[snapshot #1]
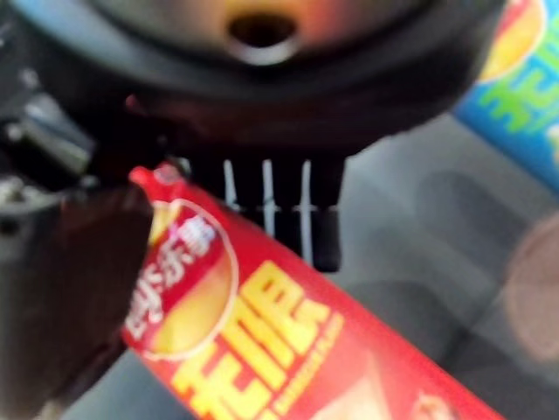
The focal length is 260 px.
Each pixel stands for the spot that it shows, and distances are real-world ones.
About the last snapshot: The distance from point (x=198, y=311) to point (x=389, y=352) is 63 millimeters.
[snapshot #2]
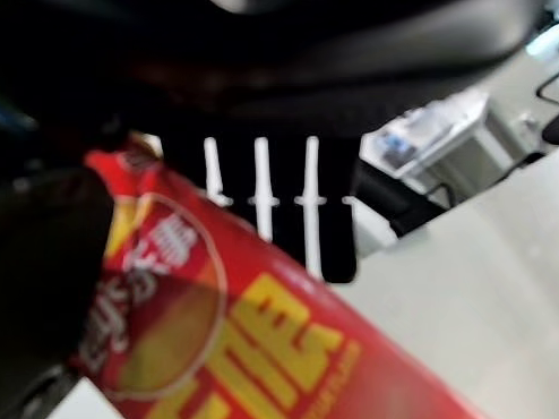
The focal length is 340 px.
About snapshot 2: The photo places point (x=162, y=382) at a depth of 85 millimeters.
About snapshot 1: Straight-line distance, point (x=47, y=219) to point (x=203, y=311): 51 millimeters.
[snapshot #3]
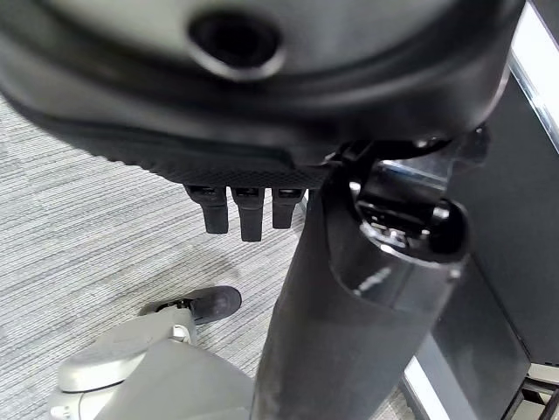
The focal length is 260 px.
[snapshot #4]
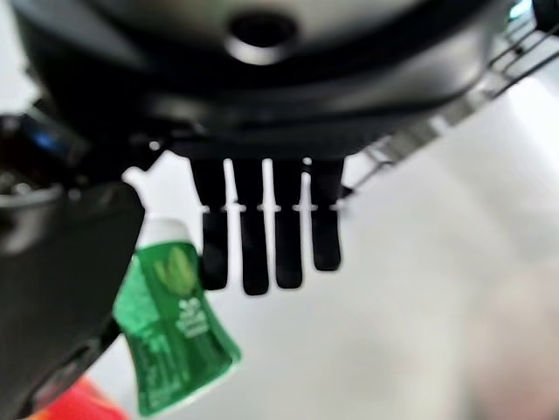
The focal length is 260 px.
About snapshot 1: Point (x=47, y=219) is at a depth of 64 millimeters.
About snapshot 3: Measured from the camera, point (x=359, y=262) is 65 millimeters away.
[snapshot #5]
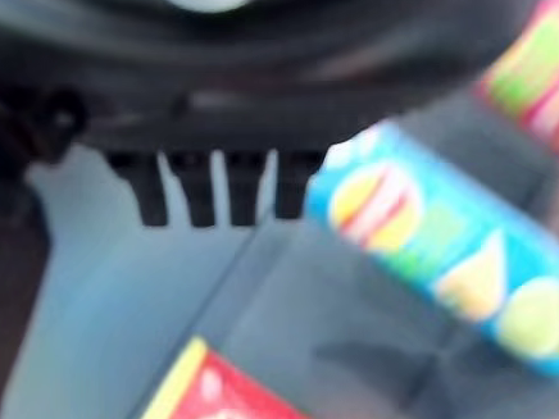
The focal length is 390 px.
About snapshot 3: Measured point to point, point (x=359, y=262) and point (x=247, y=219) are 109 millimeters apart.
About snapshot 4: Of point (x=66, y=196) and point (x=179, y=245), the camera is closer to point (x=66, y=196).
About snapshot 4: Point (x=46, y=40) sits 48 millimeters from the camera.
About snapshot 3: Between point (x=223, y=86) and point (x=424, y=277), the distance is 60 millimeters.
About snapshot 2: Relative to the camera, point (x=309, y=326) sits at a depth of 86 millimeters.
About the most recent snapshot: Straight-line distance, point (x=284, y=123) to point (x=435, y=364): 343 millimeters.
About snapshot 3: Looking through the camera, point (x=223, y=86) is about 52 millimeters away.
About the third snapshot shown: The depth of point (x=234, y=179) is 82 millimeters.
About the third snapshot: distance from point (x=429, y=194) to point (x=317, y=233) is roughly 30 millimeters
